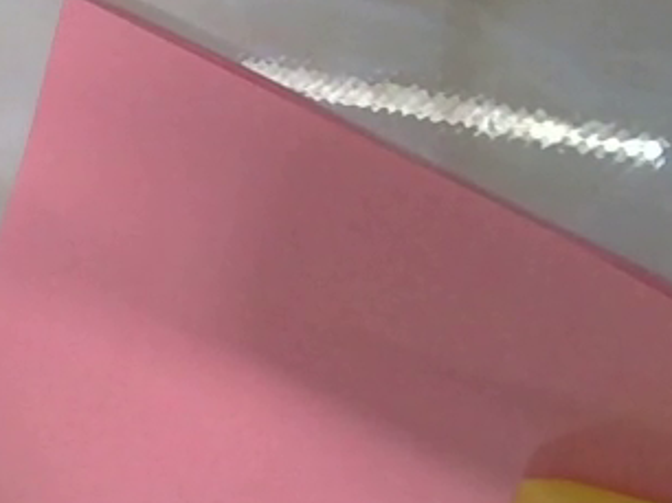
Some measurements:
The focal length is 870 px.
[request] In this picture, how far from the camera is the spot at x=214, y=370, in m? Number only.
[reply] 0.114
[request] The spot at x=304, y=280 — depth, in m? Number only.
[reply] 0.105
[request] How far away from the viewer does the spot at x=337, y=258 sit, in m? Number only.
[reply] 0.103
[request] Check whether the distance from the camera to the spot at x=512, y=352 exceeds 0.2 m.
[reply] no
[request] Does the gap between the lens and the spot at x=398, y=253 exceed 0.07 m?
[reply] yes
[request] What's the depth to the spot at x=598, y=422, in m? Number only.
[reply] 0.093
